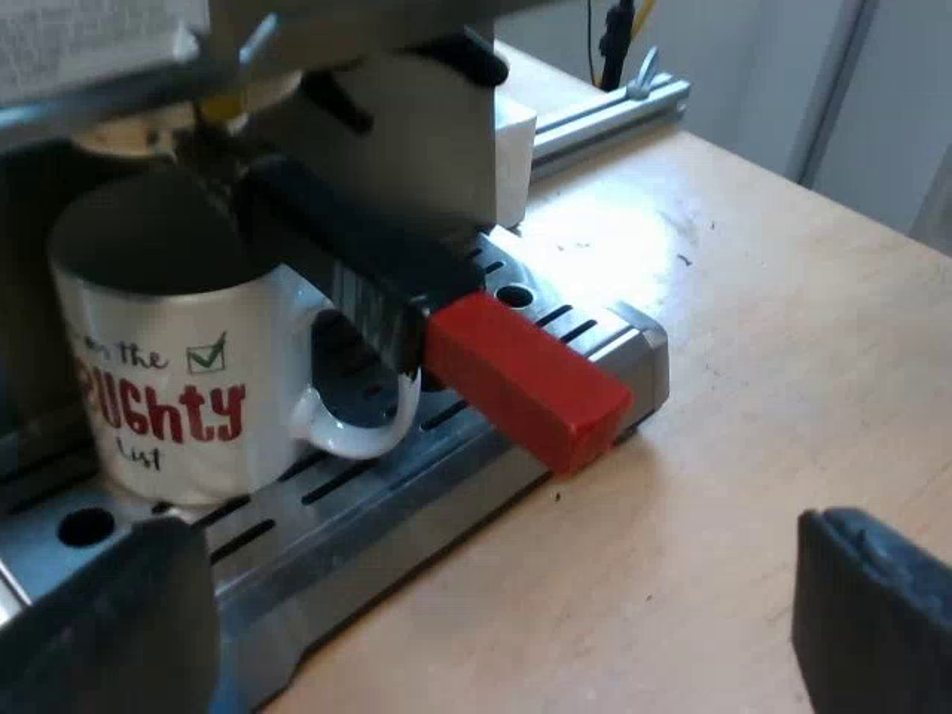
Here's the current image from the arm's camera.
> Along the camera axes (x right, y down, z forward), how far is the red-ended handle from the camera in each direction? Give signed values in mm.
12, 3, 188
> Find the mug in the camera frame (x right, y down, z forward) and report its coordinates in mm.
-91, -14, 277
